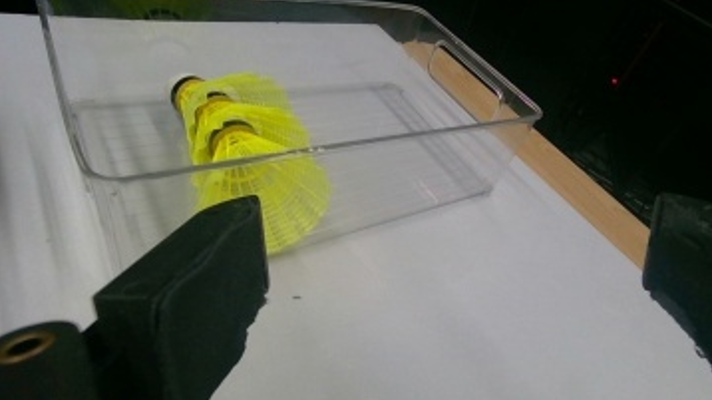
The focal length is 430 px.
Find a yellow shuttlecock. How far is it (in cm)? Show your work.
Position in the image: (241, 124)
Edges: (234, 74), (277, 252)
Apparent size = √((277 − 234)² + (252 − 74)²) = 183 px
Physical size ≈ 10.5 cm
Distance = focal length × physical size ÷ apparent size = 430 × 10.5 ÷ 183 = 24.7 cm
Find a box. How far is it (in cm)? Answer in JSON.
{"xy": [418, 120], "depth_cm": 38.6}
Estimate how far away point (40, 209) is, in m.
0.211
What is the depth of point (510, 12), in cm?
133.8
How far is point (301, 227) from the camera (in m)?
0.230
